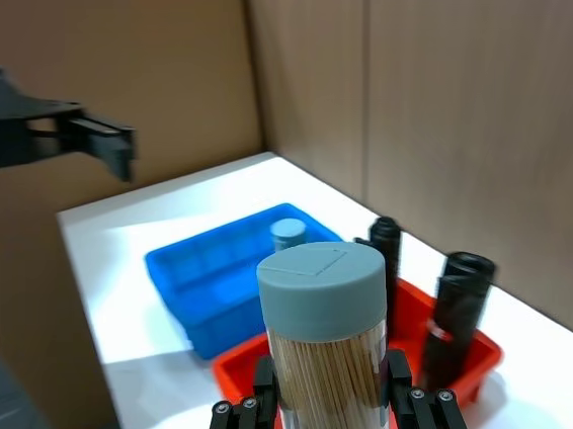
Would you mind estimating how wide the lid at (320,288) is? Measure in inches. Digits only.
1.7
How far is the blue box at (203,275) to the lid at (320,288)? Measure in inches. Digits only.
20.5
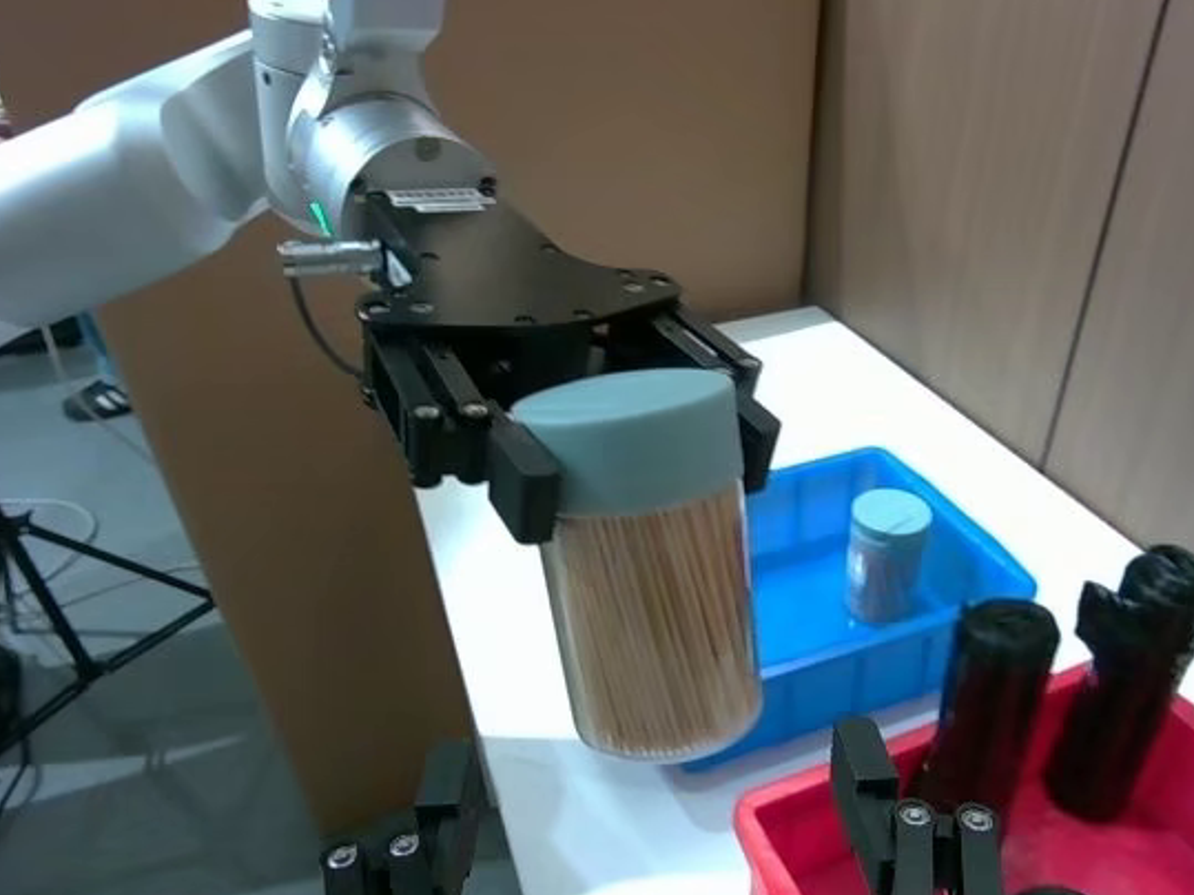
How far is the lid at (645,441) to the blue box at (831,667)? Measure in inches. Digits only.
13.9
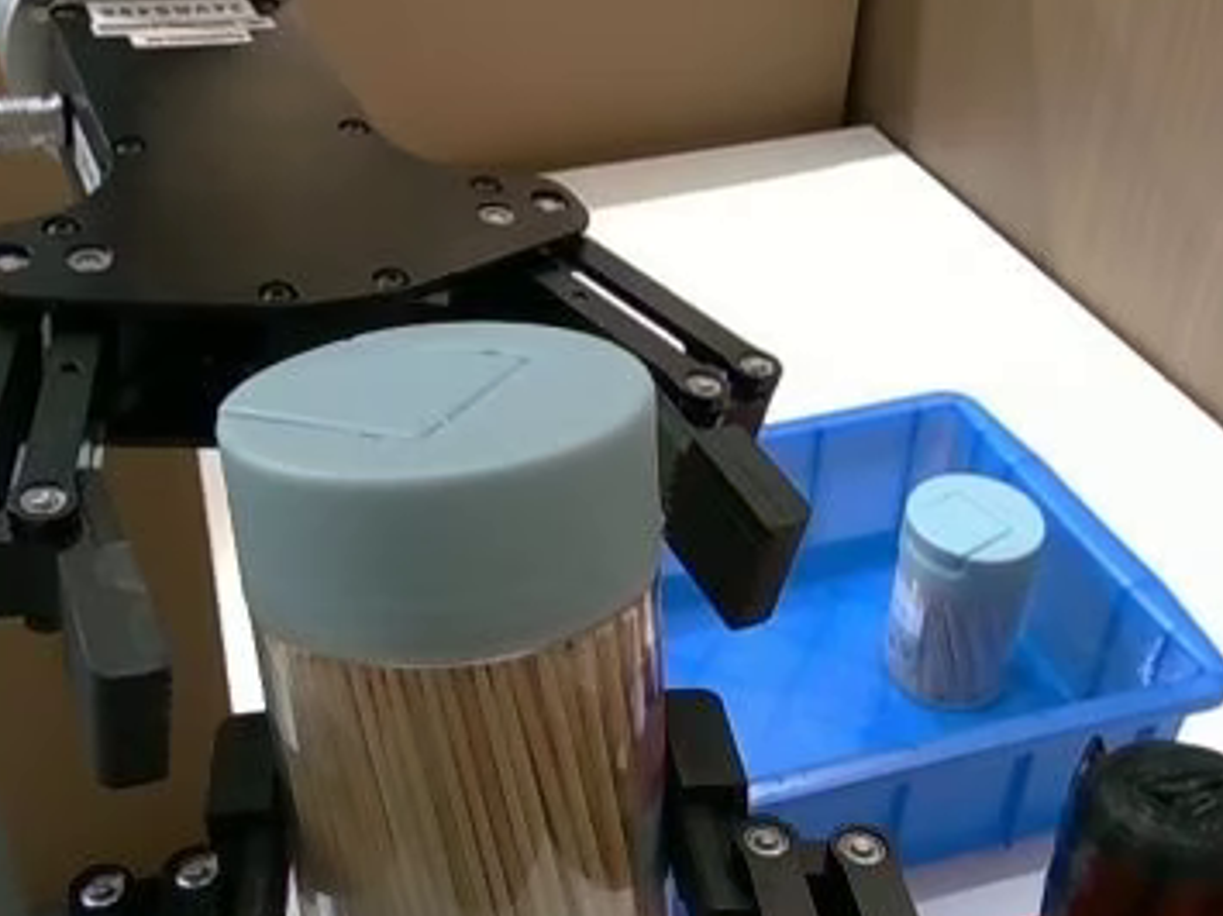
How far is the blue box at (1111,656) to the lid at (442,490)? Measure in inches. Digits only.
18.5
